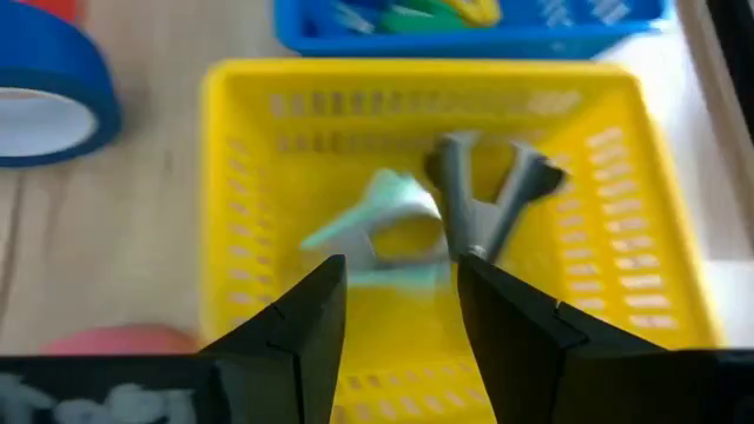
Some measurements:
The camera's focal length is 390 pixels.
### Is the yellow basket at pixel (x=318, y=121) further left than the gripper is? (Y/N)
Y

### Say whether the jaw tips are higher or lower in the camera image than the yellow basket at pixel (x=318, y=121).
lower

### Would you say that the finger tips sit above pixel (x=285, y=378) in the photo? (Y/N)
Y

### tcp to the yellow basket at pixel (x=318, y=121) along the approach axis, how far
4.8 centimeters

